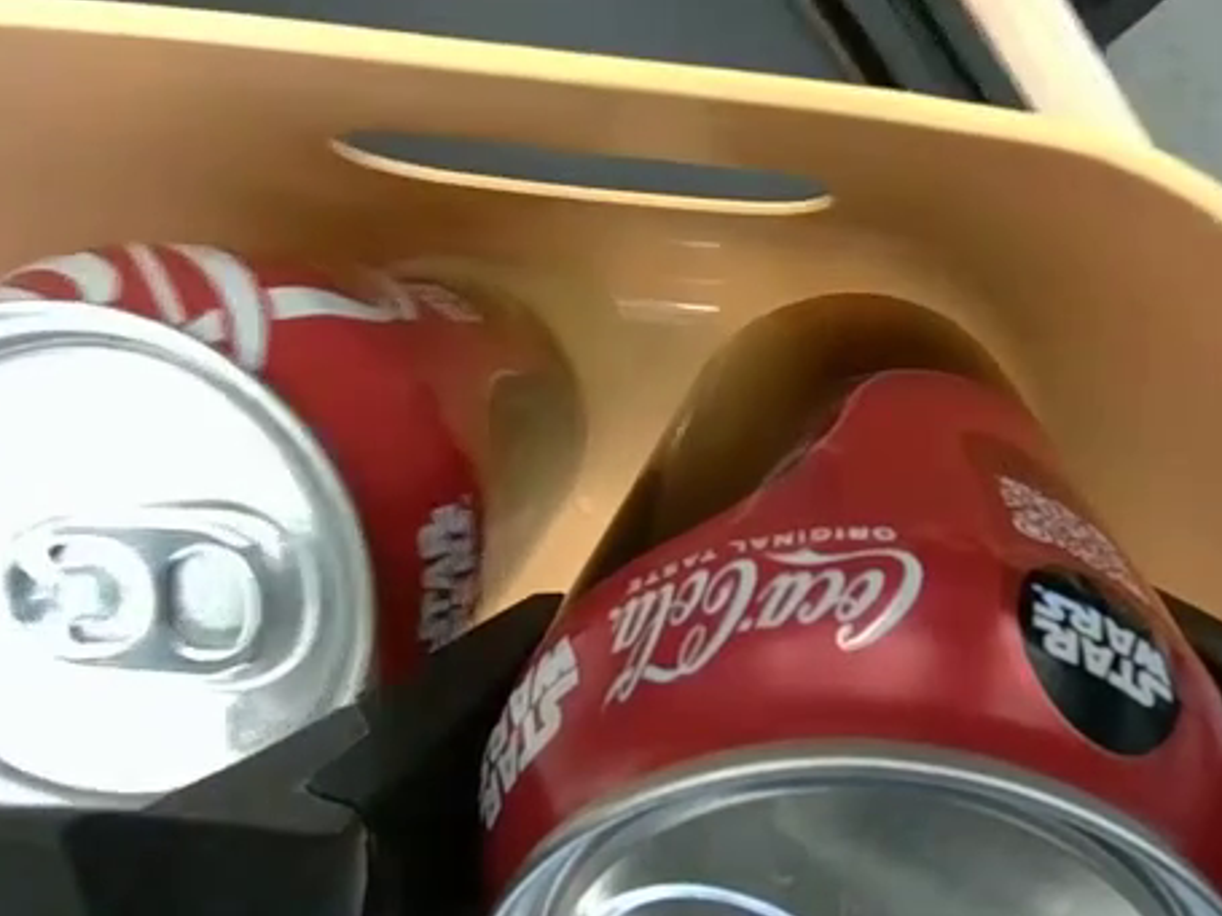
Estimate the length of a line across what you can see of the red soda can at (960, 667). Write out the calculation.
Actual size ≈ 5.3 cm
Opposite edges: (530, 667), (1204, 667)
Apparent size = 1204 - 530 = 674 px
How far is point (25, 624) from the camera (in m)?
0.082
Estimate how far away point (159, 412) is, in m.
0.079
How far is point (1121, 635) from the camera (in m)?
0.063
